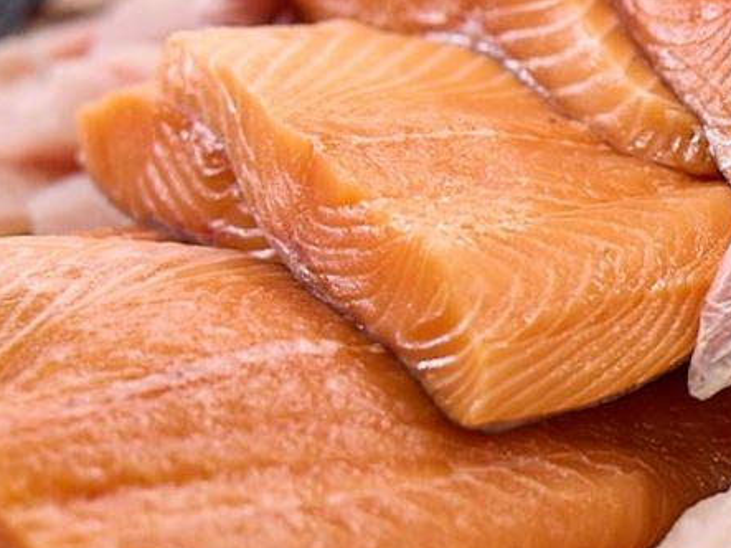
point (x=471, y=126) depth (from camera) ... 735 millimetres
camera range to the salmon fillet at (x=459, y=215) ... 695 millimetres
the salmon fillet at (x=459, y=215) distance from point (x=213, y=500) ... 98 millimetres
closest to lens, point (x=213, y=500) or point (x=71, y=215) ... point (x=213, y=500)
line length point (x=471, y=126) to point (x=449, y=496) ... 110 millimetres
